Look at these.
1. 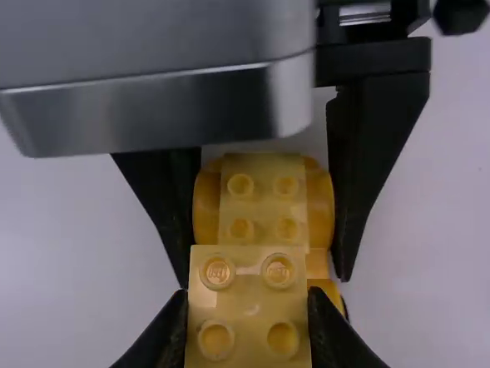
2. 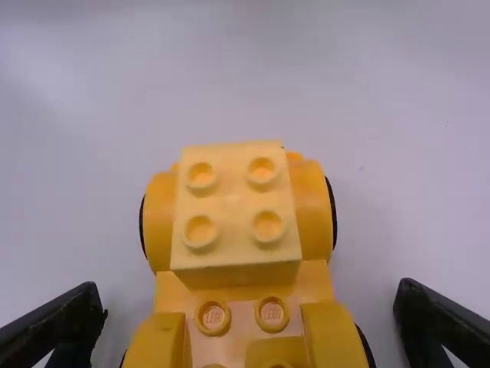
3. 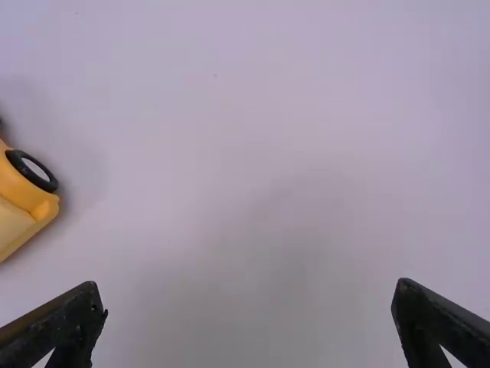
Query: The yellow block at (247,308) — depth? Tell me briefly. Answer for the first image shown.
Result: Looks like 3.3 in.
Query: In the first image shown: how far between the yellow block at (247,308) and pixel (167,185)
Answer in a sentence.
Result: They're about 1.9 in apart.
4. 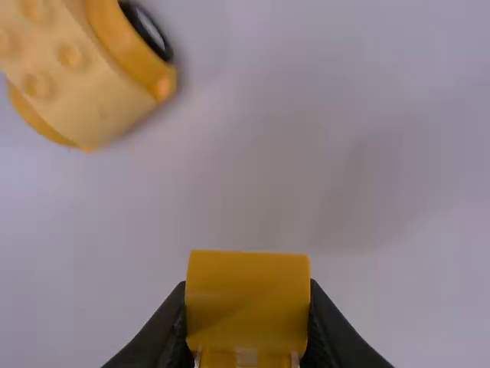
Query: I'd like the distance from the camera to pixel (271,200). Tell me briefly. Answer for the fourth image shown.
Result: Around 5.9 in.
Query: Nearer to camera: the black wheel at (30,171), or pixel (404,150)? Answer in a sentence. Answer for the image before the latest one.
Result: The black wheel at (30,171) sits closer.
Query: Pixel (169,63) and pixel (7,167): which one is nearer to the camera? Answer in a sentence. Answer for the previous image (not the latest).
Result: It looks like pixel (7,167) is nearer.
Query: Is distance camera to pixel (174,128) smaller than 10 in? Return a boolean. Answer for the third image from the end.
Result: True
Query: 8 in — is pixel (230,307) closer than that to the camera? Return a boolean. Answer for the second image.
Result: True
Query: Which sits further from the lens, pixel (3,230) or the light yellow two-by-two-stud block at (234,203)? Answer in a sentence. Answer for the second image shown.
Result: Pixel (3,230) is the farther one.
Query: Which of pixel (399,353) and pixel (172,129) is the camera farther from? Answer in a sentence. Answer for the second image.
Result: That's pixel (172,129).
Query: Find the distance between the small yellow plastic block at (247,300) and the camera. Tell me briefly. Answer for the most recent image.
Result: Roughly 3.0 in.
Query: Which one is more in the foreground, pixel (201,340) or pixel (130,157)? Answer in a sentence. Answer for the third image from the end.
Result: It looks like pixel (201,340) is nearer.
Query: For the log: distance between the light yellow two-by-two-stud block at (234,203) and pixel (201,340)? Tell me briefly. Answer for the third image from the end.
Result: Best guess: 1.4 in.
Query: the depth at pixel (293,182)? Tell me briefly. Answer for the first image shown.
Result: About 4.2 in.
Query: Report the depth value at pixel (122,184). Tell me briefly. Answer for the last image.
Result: Somewhere near 5.9 in.
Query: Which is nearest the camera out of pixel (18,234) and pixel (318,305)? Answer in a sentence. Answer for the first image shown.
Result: The nearer one is pixel (318,305).
